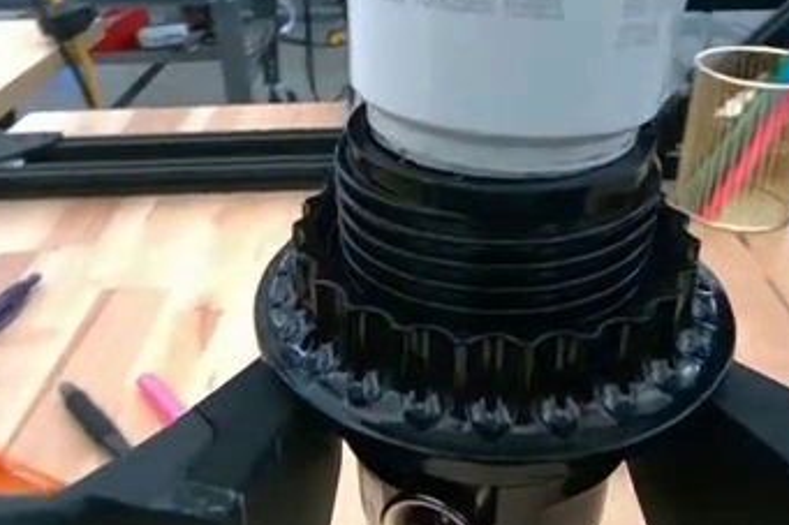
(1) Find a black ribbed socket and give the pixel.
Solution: 491,299
